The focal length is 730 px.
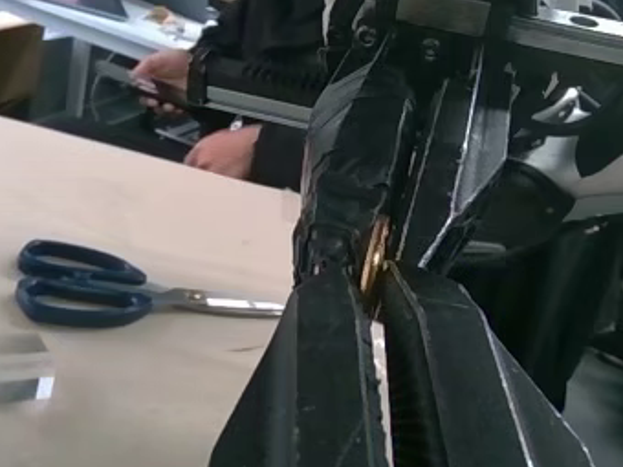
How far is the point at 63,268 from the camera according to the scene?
1.339 feet

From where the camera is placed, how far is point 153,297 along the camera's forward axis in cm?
41.6

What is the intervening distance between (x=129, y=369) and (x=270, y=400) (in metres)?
0.307

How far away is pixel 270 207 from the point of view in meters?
0.652

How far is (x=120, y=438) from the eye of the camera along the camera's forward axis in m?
0.310

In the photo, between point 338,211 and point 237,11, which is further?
point 237,11

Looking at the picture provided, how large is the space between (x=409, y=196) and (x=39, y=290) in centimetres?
32.7

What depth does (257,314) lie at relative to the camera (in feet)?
1.459

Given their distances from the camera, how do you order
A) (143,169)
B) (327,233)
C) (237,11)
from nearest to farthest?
(327,233) < (143,169) < (237,11)

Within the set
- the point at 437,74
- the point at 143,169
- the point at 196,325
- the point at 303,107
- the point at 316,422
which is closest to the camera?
the point at 316,422

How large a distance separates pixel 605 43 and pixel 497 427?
0.360ft

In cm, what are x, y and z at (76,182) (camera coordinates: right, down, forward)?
(-18.1, -4.0, 55.4)

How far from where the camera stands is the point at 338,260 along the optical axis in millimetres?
96

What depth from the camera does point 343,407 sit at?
0.064m

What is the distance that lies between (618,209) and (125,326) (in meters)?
0.257

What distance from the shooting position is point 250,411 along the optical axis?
0.224ft

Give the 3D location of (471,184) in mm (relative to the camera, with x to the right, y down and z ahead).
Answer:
(25, -8, 115)

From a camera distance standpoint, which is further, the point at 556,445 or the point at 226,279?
the point at 226,279

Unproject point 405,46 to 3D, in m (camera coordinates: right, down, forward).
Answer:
(0.019, -0.038, 0.149)

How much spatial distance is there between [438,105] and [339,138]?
0.076 feet

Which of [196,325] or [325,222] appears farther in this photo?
[196,325]

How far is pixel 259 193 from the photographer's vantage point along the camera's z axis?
0.697 m

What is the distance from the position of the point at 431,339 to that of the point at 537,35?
0.320 ft
